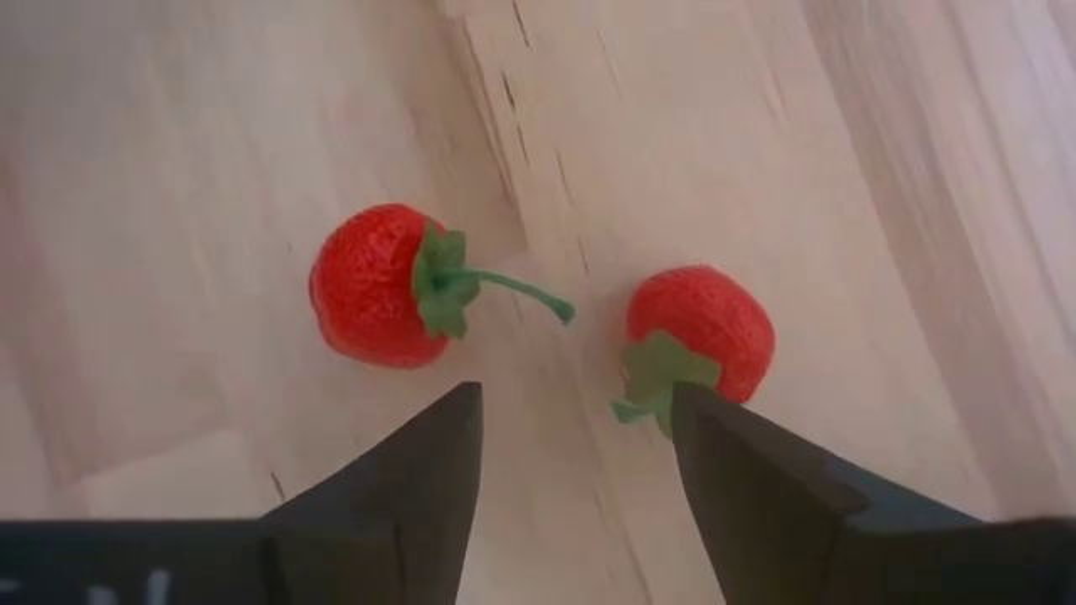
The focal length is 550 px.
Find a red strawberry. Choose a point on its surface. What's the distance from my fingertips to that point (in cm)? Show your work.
Where the fingertips would meet: pixel (585, 398), depth ≈ 10.9 cm
Red strawberry: pixel (394, 286), depth ≈ 12.1 cm
Forward = object depth − fingertip depth = 12.1 − 10.9 = 1.2 cm
Right of the fingertips ≈ -4.1 cm
Down from the fingertips ≈ -2.3 cm
Total distance = √(forward² + right² + down²) = √(1.2² + (-4.1)² + (-2.3)²) = 4.9 cm
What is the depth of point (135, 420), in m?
0.143
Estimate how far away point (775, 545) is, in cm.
7.0
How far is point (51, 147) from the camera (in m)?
0.146
